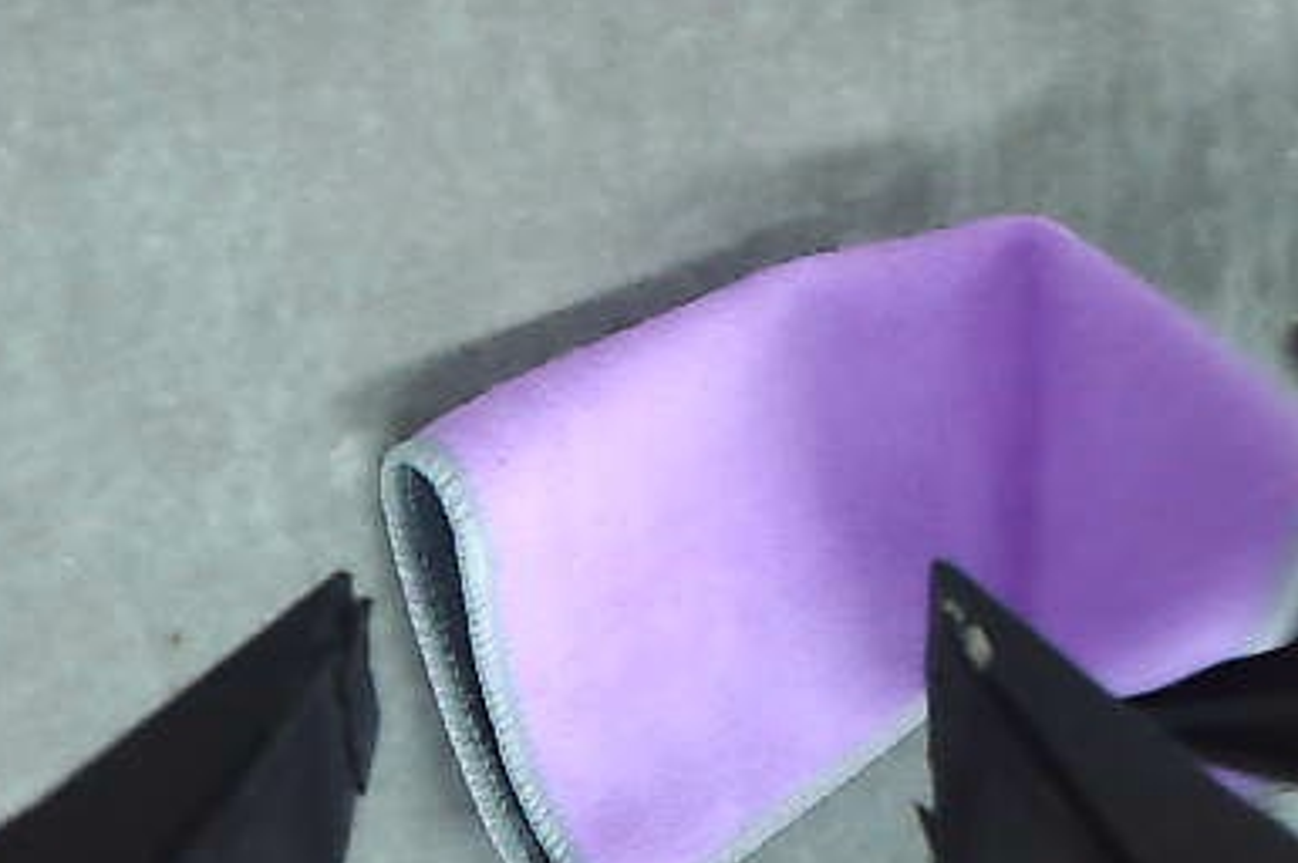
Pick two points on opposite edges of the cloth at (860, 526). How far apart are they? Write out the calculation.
Real size: about 16.7 cm
Edge pixels: (450, 727), (1229, 347)
Size in pixels = sqrt((1229 - 450)^2 + (727 - 347)^2) = 867 px
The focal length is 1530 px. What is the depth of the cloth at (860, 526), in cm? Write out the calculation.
Distance from the camera = focal length * real size / size in pixels = 1530 * 16.7 / 867 = 29.5 cm
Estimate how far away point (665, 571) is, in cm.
30.4
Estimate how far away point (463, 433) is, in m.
0.280
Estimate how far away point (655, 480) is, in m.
0.301
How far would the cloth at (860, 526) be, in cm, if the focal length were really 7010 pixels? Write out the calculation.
Distance from the camera = focal length * real size / size in pixels = 7010 * 16.7 / 867 = 135.0 cm
